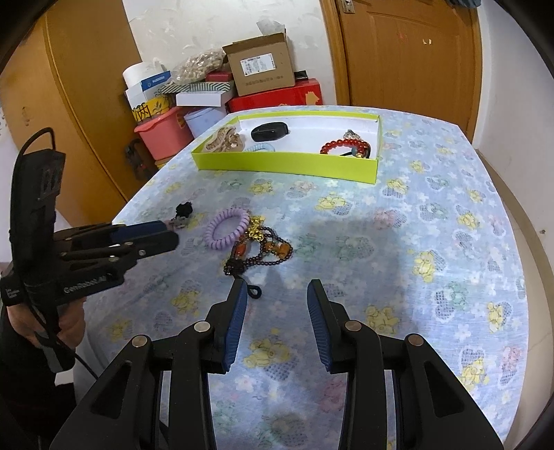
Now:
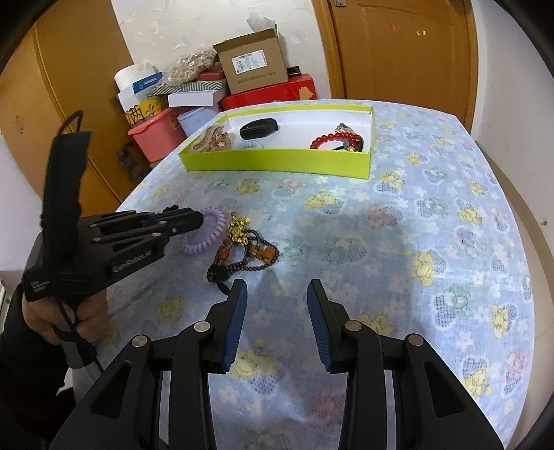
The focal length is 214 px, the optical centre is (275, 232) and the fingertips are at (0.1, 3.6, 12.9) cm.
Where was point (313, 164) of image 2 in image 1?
[323, 168]
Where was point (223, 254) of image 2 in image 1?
[240, 249]
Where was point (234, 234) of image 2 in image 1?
[250, 231]
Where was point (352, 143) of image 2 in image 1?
[360, 149]
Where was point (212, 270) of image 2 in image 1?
[229, 263]
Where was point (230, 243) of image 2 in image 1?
[246, 239]
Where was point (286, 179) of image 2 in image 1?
[297, 182]
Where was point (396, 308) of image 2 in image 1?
[401, 302]
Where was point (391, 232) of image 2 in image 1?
[396, 233]
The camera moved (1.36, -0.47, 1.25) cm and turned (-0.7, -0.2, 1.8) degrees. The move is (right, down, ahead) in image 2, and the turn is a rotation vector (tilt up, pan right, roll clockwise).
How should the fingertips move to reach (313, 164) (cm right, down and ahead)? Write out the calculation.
Same point in image 1: (323, 168)
Lens distortion: small
Corrected for the turn = (323, 168) rotated by (0.7, 0.2, -1.8) degrees = (322, 164)
Disparity in x = 322 - 313 = 9 px, too small to triangulate
Depth by eye ~ 22.2 cm
Right of the camera ~ 4.1 cm
Down from the camera ~ -7.4 cm
Offset = (right, down, depth) - fingertips = (4.1, -7.4, 22.2) - (0.1, 3.6, 12.9) = (4.0, -11.0, 9.3) cm
Between the fingers? no
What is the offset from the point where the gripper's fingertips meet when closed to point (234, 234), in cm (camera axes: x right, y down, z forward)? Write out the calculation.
Same point in image 1: (250, 231)
Lens distortion: small
Corrected for the turn = (250, 231) rotated by (0.7, 0.2, -1.8) degrees = (251, 229)
Disparity in x = 251 - 234 = 17 px
Pixels from centre = 251 - 275 = -24 px
Depth = (focal length * move right - pixels from centre * move ahead) / disparity = (214 * 1.36 - (-24) * 1.25) / 17 = (291.04 - (-30)) / 17 = 321.04 / 17 = 18.9 cm
Right of the camera = (x - centre x) * depth / focal length = (234 - 275) * 18.9 / 214 = -3.6 cm
Down from the camera = (y - centre y) * depth / focal length = (234 - 232) * 18.9 / 214 = 0.2 cm
Offset = (right, down, depth) - fingertips = (-3.6, 0.2, 18.9) - (0.1, 3.6, 12.9) = (-3.7, -3.4, 6.0) cm
Between the fingers? no
